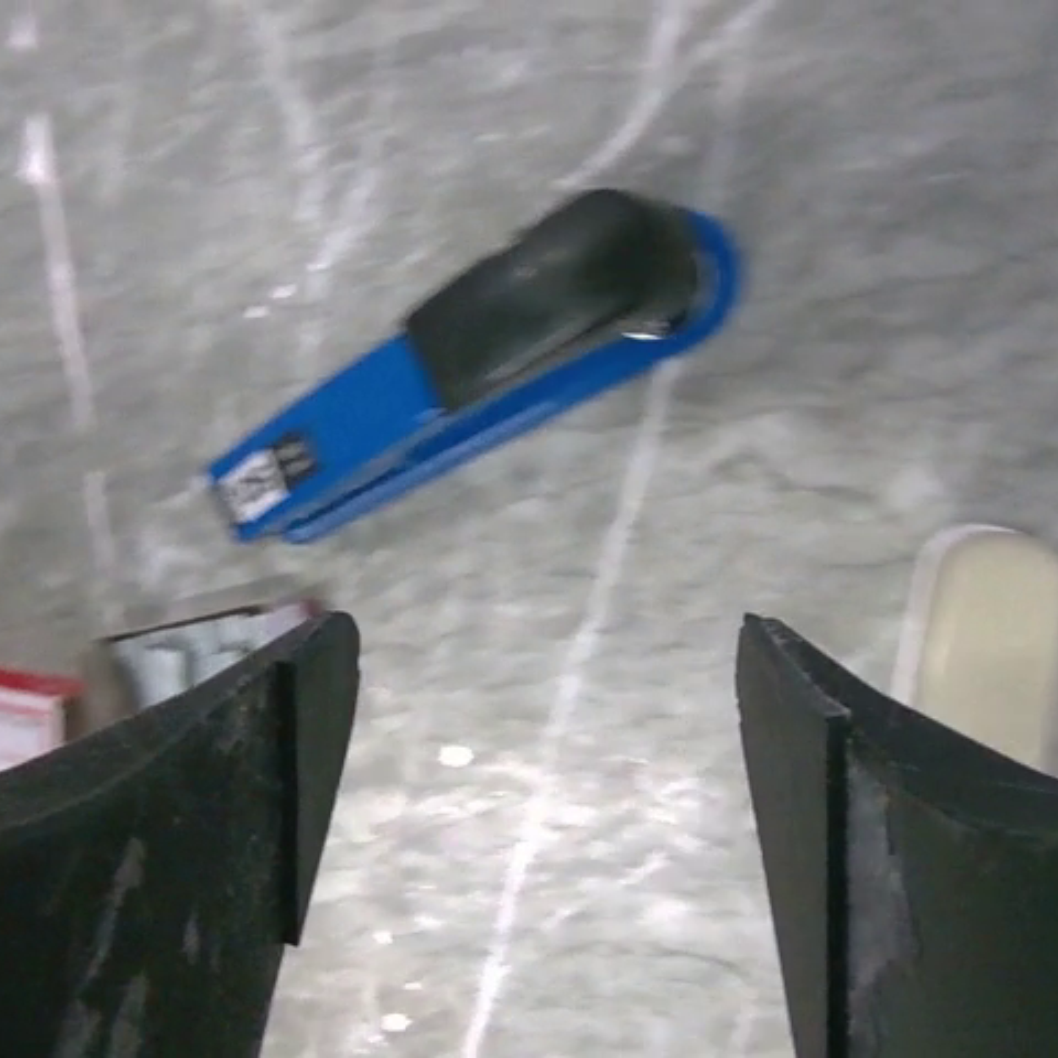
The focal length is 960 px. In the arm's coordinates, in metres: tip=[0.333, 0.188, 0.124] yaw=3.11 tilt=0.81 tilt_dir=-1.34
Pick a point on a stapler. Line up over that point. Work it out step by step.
Stapler: pixel (607, 292)
Spot straight below the gripper: (676, 551)
Offset right in the picture ~ -0.004 m
Offset up in the picture ~ 0.062 m
Picture right, in the arm's axes = (cos(yaw), sin(yaw)) = (cos(3.11), sin(3.11)) = (-1.000, 0.032)
Picture up, in the arm's axes = (-sin(yaw), cos(yaw)) = (-0.032, -1.000)
Move = offset right * picture right + offset up * picture up = -0.004 * (-1.000, 0.032) + 0.062 * (-0.032, -1.000) = (0.002, -0.062) m
Goal = tip + move = (0.333, 0.188) + (0.002, -0.062) = (0.335, 0.126) m
Length of the move = sqrt(0.002**2 + (-0.062)**2) = 0.062 m
Lined up before the move (within 0.02 m)? 0.062 >= 0.02, so no
